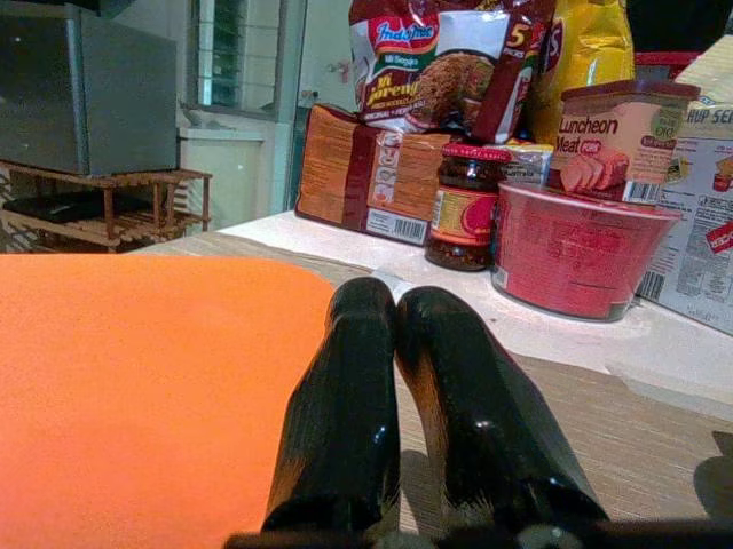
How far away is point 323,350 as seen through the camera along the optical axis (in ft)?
0.244

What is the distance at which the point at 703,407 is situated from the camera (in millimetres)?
230

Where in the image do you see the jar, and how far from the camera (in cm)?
[463, 219], 40.2 cm

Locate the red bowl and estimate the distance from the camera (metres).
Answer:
(577,241), 0.316 metres

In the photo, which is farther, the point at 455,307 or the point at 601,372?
the point at 601,372

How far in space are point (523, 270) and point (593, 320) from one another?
6.1 centimetres

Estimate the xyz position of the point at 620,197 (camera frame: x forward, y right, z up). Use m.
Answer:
(0.309, 0.173, 0.049)

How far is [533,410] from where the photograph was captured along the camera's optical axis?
6.5 cm

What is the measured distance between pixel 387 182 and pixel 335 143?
0.072 metres

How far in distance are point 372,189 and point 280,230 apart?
0.105 metres

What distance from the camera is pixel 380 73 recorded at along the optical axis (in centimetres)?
46.3

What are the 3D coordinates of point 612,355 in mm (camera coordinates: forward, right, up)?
(283, 154, -53)

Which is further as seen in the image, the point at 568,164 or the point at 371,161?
the point at 371,161

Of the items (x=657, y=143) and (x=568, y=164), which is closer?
(x=657, y=143)

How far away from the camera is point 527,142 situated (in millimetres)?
448

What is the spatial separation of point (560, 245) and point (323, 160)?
0.894 ft

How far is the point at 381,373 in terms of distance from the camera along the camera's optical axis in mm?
67

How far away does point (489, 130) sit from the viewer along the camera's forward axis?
17.08 inches

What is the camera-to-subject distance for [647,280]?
1.327ft
